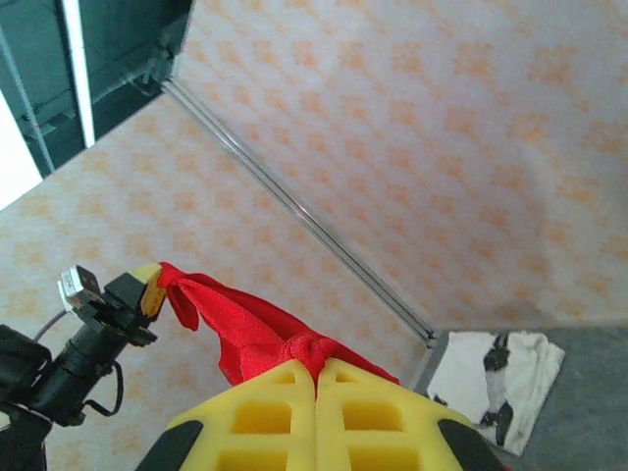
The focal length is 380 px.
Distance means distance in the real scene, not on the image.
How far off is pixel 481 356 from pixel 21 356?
78.6 cm

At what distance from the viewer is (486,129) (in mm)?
567

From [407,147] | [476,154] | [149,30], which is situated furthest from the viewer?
[149,30]

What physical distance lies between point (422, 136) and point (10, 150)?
9.854 feet

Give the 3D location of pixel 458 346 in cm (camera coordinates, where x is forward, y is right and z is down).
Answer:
(86.0, 31.7, 25.8)

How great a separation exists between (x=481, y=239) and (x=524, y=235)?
82 millimetres

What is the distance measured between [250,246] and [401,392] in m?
0.868

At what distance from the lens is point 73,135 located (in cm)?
361.0

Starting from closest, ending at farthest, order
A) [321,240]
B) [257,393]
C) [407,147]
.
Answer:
[257,393], [407,147], [321,240]

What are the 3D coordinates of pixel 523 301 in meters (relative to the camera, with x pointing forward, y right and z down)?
(0.789, 0.426, 0.144)

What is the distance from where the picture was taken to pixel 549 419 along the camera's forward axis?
0.638 meters

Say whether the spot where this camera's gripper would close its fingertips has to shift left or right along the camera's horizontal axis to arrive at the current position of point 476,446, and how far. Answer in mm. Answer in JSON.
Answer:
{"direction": "right", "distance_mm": 23}

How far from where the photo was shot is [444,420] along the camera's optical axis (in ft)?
0.207

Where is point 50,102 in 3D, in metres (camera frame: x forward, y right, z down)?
(3.189, -2.247, -1.090)

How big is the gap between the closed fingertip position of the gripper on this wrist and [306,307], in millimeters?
876

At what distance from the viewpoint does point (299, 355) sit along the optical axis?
8.8 cm

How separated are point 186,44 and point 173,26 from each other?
378.7 centimetres

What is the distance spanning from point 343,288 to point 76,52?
7.829 ft

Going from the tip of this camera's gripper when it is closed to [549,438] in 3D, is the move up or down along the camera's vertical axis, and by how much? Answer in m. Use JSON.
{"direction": "down", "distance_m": 0.299}

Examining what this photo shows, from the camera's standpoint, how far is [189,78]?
87.1 centimetres

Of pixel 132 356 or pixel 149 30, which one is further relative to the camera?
pixel 149 30

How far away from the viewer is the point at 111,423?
70.6cm

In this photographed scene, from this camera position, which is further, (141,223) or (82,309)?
(141,223)

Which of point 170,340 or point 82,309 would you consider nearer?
point 82,309

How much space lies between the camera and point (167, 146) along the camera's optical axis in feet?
2.897

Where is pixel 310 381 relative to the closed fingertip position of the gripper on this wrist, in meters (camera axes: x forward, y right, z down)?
(-0.015, -0.002, -0.005)

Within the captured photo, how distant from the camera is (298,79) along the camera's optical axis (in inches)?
27.57
